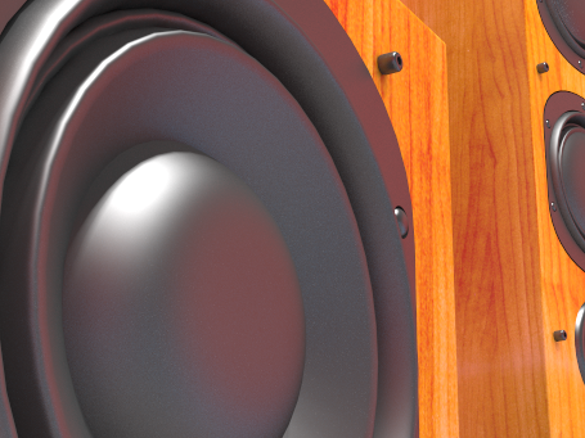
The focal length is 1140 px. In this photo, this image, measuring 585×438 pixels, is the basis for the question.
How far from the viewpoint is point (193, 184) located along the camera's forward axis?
1.23ft

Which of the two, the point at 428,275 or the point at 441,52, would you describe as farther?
the point at 441,52

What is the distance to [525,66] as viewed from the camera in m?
1.02

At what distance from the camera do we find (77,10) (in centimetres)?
32

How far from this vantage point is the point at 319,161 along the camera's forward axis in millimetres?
446

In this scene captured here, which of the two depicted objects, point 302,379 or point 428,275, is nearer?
point 302,379

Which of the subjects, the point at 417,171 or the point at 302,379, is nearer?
the point at 302,379

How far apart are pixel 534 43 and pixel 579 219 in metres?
0.17

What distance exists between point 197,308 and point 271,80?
0.10 meters

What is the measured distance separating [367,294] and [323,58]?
3.8 inches

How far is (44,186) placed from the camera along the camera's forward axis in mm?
311

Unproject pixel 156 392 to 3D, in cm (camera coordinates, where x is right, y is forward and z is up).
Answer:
(-4, 34, -5)

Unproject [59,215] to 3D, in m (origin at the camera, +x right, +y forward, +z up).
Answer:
(-0.07, 0.32, 0.00)

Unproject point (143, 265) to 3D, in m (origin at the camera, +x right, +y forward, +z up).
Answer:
(-0.05, 0.35, -0.01)

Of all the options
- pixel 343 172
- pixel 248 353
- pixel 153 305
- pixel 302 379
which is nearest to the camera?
pixel 153 305

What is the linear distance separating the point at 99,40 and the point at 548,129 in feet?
2.39

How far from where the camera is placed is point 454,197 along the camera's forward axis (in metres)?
1.04

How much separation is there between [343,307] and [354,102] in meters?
0.09

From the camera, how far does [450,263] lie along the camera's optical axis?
54 centimetres

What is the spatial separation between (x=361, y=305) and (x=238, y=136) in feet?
0.29

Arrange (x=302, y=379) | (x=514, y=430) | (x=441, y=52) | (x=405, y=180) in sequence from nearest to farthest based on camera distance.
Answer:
(x=302, y=379), (x=405, y=180), (x=441, y=52), (x=514, y=430)

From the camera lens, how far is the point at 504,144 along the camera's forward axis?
3.34ft

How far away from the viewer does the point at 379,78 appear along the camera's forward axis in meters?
0.51
